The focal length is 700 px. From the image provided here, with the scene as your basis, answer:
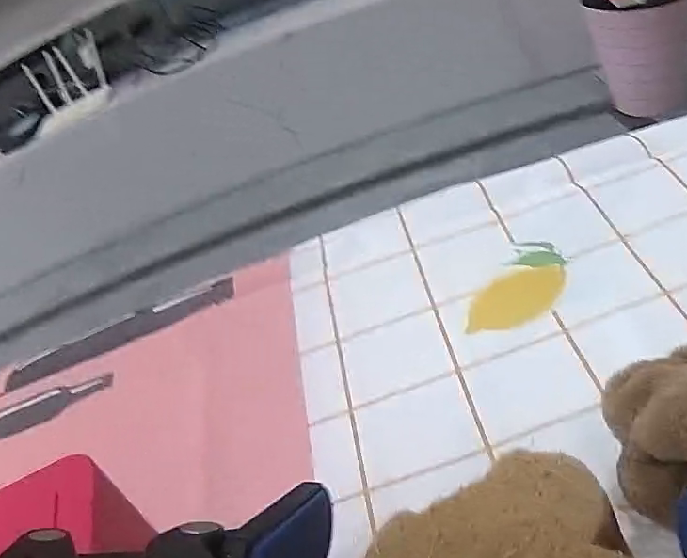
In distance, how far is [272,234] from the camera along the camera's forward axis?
1.34 meters

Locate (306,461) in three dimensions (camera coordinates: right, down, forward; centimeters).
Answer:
(-1.6, 7.2, 27.6)

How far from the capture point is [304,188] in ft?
4.75

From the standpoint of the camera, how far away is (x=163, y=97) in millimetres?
1446

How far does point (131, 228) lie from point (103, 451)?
52.80 inches

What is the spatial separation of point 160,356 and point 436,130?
1.18 m

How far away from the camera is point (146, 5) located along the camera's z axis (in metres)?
1.57

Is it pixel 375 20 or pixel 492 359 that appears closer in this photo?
pixel 492 359

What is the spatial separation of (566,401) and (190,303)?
227 millimetres

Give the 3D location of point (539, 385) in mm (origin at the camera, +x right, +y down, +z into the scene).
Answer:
(76, 41, 263)

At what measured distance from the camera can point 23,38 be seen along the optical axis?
5.136 feet

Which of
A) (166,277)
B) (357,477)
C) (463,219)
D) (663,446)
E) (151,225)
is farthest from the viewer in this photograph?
(151,225)

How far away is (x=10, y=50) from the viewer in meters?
1.58

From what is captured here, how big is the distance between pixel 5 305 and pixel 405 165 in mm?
1028

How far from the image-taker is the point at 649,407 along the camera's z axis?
0.16 m

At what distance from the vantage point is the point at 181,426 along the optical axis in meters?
0.32

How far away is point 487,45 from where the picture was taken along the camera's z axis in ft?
4.71

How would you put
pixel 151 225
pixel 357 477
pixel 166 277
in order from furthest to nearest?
1. pixel 151 225
2. pixel 166 277
3. pixel 357 477

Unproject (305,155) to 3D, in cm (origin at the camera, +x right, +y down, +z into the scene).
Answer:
(-9.0, -27.1, 154.5)

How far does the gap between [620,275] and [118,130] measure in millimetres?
1372

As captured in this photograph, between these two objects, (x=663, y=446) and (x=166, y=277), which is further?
(x=166, y=277)
